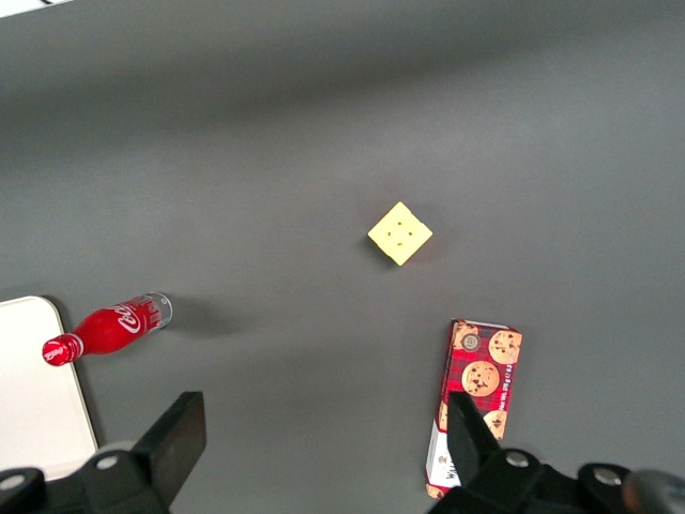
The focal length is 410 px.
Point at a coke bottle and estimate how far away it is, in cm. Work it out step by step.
Position in the image: (108, 332)
Opposite edges: (100, 310), (114, 351)
Span in the image = √((114 - 100)² + (351 - 310)²) = 43 px
Actual span ≈ 4.9 cm
Depth = focal length · actual span / span in the image = 410 · 4.9 / 43 = 46.7 cm
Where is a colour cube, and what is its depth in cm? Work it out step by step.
Position in the image: (400, 232)
Opposite edges: (383, 217), (417, 251)
Span in the image = √((417 - 383)² + (251 - 217)²) = 48 px
Actual span ≈ 5.8 cm
Depth = focal length · actual span / span in the image = 410 · 5.8 / 48 = 49.5 cm
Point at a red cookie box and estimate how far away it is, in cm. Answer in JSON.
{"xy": [481, 377], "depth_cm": 52.8}
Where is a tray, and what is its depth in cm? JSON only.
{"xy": [33, 386], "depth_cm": 59.1}
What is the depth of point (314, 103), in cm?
54.4
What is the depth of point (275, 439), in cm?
58.8
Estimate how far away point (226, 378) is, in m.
0.582
